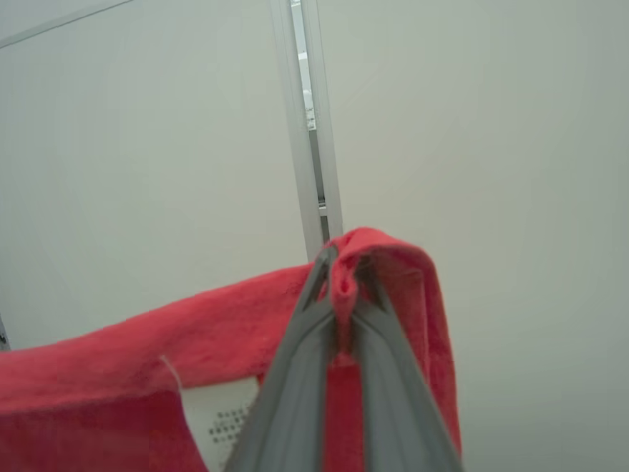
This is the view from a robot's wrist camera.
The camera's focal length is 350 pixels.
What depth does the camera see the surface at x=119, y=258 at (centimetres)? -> 86.4 cm
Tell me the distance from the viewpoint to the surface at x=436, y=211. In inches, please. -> 25.8 in
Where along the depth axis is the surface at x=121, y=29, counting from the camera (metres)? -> 0.734 m
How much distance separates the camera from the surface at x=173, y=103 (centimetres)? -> 74.1 cm
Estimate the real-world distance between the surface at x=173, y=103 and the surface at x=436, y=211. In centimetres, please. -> 58.0 cm
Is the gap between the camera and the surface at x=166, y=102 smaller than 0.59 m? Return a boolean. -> false
